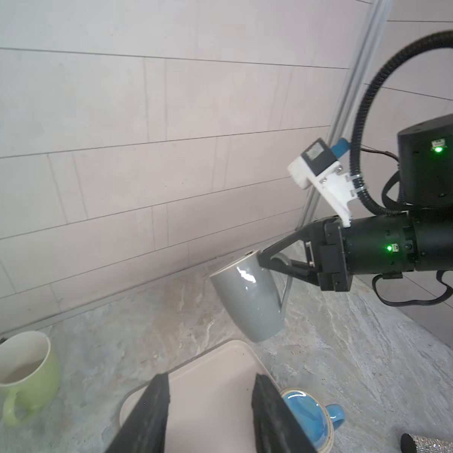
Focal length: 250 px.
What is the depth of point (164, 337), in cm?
54.5
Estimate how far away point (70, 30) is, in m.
0.358
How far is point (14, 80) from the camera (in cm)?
35.5
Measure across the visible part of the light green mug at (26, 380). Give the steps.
Real size ≈ 11.8 cm
Edges: (10, 337), (38, 409)
Size in the image = sqrt((38 - 10)^2 + (409 - 337)^2) = 77 px
